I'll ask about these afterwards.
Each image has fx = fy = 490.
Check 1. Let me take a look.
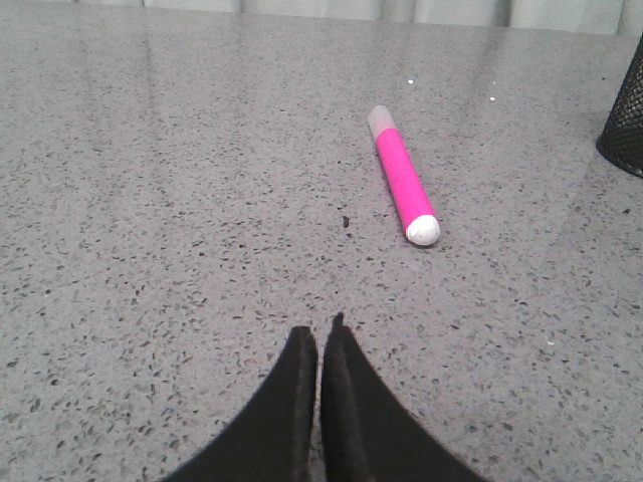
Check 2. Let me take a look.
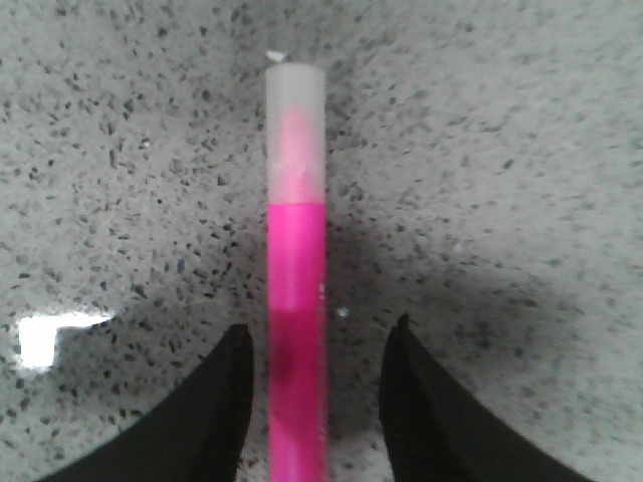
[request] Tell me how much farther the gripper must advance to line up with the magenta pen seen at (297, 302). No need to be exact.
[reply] 5mm
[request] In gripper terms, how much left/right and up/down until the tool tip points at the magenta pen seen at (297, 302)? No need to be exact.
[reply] 6mm left; 13mm up
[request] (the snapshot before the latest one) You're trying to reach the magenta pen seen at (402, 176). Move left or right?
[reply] right
